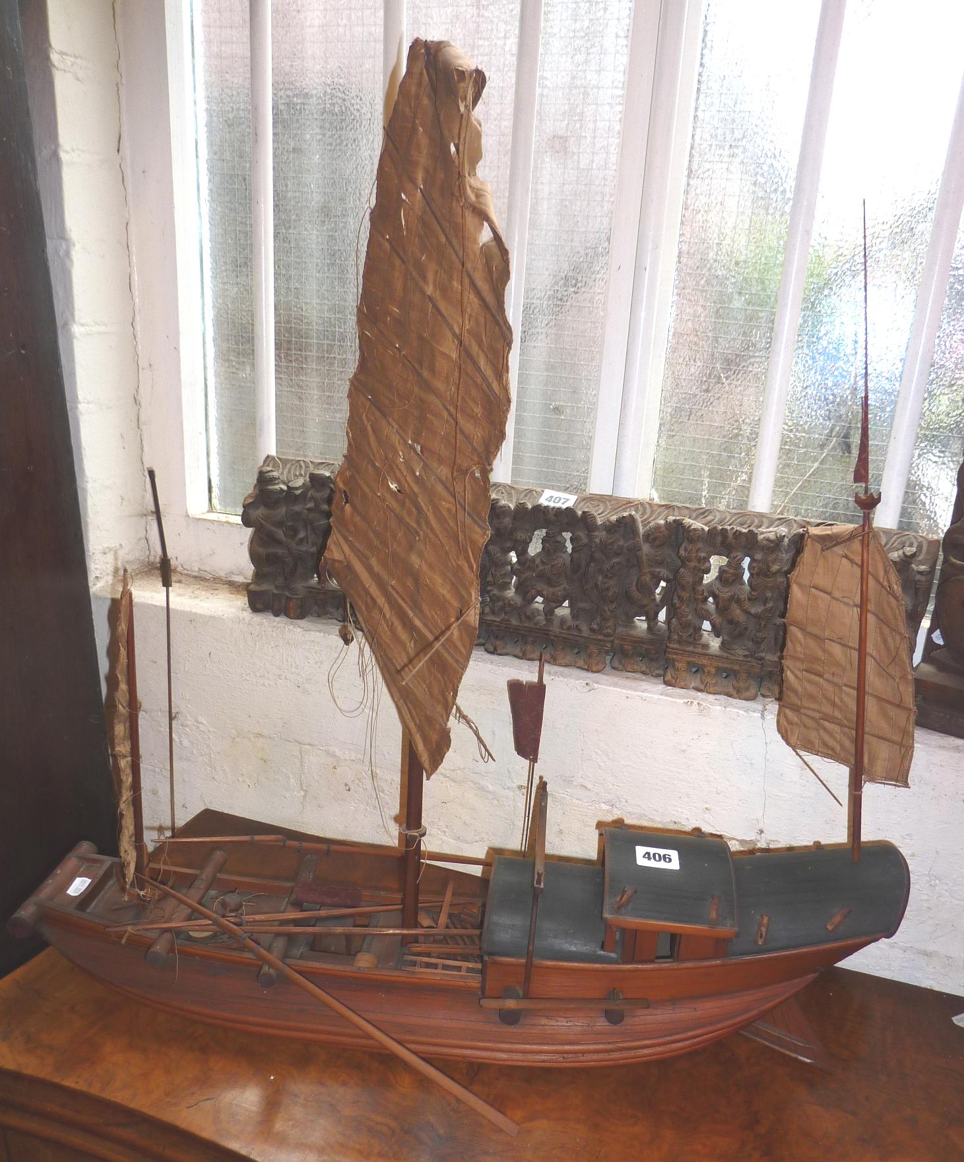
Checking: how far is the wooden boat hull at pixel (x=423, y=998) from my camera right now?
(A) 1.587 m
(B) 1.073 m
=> B
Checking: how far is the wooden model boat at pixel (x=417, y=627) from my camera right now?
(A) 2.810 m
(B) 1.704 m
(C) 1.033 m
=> C
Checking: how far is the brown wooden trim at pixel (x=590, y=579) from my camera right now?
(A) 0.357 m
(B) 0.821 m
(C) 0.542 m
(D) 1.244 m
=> D
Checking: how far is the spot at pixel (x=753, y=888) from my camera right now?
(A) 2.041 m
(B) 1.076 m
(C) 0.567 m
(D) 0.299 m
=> B
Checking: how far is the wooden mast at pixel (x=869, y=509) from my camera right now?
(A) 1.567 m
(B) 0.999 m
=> B
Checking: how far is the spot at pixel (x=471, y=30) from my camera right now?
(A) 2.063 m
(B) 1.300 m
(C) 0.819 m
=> B
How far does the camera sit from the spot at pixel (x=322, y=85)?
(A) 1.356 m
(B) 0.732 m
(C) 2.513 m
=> A
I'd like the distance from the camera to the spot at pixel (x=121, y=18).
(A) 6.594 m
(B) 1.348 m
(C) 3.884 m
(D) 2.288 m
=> B
